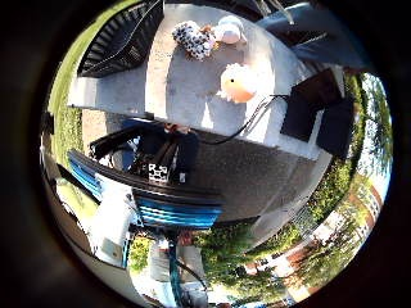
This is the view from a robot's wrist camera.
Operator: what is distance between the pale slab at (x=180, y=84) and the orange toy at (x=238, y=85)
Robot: About 19.1 centimetres.
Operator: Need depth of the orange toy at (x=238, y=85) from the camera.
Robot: About 24.3 centimetres from the camera.
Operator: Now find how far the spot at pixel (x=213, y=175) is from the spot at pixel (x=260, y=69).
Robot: roughly 99.5 centimetres
